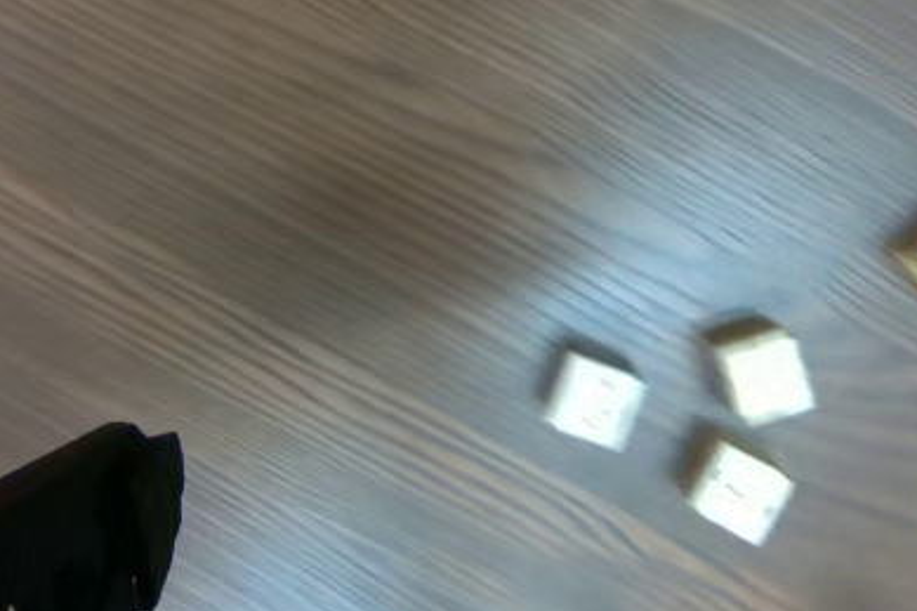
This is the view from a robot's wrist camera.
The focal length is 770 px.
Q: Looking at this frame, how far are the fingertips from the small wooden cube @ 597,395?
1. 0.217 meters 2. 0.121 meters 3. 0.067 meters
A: 1
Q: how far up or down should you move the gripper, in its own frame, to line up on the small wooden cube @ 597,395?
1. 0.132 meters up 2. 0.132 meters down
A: 2
